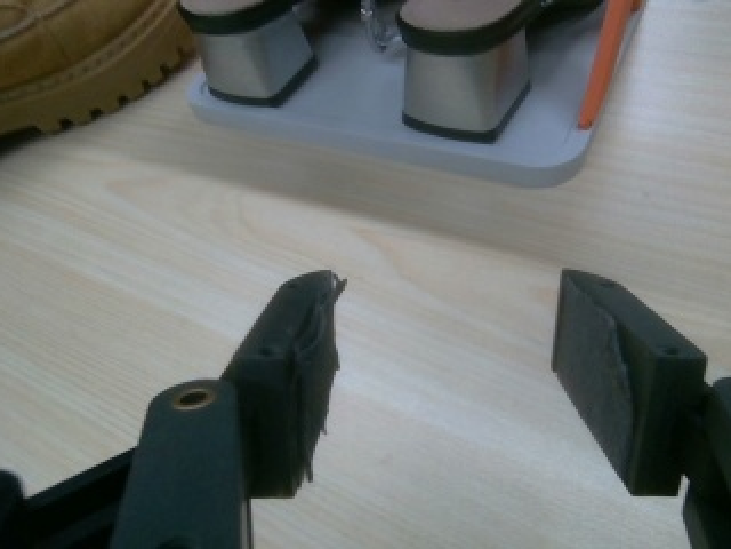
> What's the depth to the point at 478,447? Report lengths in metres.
0.161 metres
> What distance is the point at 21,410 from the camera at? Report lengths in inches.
8.3 inches
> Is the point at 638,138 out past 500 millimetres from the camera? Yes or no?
no
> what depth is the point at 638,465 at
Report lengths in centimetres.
7.1 centimetres
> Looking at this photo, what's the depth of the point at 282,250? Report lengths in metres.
0.232 metres
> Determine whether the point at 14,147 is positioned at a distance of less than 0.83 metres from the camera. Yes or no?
yes
